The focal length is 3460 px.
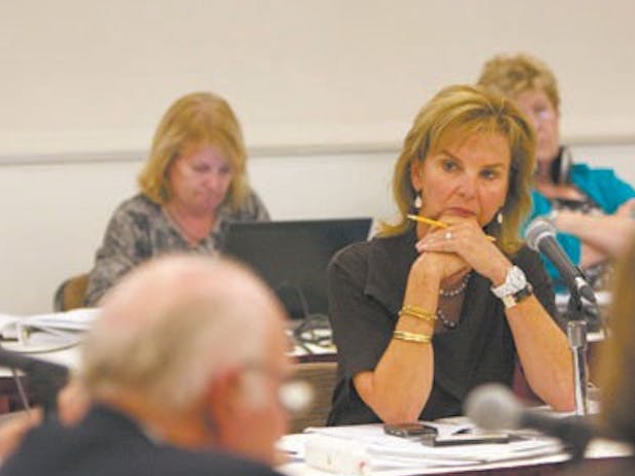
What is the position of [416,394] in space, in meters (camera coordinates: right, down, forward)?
(0.20, 0.31, 6.93)

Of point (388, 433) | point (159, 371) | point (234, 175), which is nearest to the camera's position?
point (159, 371)

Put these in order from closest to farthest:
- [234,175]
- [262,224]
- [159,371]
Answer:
[159,371] → [262,224] → [234,175]

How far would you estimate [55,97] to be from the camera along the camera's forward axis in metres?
13.2

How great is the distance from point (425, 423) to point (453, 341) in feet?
1.16

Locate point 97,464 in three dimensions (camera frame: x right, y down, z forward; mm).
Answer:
(-208, 213, 3263)

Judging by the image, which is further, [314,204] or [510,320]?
[314,204]

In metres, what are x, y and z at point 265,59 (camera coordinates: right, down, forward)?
(-0.21, -0.71, 13.69)

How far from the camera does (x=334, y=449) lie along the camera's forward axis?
6051 mm

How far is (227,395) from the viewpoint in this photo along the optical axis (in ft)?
10.9

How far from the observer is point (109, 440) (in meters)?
3.29

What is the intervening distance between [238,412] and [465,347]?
394 centimetres

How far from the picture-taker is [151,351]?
128 inches

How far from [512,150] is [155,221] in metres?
4.23

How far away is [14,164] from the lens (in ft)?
42.6

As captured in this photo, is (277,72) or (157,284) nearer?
(157,284)

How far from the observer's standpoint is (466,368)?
7268 mm

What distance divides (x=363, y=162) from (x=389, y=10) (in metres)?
0.65

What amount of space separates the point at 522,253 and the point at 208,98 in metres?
4.46

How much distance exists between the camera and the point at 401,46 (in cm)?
1400

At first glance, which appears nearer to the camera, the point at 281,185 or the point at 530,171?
the point at 530,171

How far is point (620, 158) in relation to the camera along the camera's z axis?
47.1ft

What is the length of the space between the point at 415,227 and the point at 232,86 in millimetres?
6184
